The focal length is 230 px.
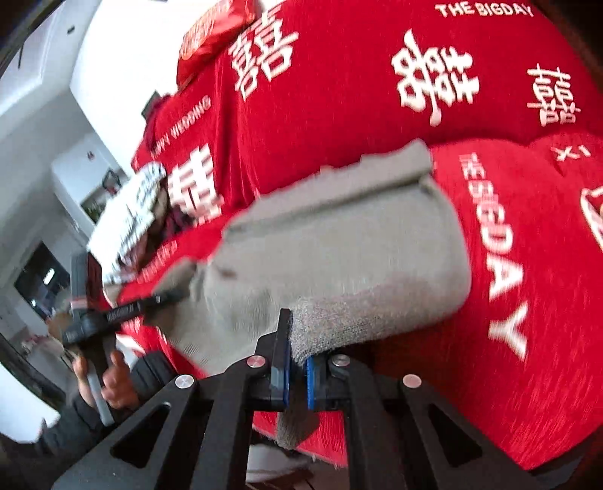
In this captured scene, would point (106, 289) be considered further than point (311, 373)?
Yes

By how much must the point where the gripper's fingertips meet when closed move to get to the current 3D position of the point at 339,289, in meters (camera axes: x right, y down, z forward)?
(0.037, -0.008, 0.074)

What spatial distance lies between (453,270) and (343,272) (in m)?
0.105

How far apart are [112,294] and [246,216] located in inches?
32.76

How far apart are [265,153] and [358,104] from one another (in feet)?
0.933

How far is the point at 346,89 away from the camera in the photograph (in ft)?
1.298

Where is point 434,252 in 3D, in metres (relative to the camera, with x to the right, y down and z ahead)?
(0.119, -0.004, 0.173)

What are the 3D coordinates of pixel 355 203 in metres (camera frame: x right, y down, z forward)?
(0.082, -0.074, 0.307)

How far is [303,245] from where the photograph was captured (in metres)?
0.290

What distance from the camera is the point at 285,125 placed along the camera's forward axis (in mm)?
508

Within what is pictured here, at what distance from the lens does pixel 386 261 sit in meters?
0.201

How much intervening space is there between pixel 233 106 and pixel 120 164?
5.219 ft

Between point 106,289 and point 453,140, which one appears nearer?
point 453,140

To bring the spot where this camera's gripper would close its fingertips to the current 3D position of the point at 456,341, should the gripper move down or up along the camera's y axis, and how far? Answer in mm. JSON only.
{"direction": "down", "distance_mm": 21}

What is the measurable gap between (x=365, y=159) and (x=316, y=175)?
0.146 meters

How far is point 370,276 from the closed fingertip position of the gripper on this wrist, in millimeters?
97

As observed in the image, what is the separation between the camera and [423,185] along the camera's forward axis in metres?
0.242

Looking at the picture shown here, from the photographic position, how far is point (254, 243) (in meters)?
0.371

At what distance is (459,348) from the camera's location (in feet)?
0.394

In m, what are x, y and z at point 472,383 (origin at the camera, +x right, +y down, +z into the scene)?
(0.116, 0.083, 0.102)

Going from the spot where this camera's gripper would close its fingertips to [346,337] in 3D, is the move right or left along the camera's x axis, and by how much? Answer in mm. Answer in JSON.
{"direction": "right", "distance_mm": 20}

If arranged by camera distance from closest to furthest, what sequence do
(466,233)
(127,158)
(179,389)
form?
(179,389) → (466,233) → (127,158)

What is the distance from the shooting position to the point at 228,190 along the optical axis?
736 mm

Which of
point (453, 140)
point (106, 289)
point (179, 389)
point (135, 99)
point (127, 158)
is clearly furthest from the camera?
point (127, 158)

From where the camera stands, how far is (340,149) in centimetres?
49.4

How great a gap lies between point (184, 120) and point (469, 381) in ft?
3.267

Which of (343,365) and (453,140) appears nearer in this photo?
(343,365)
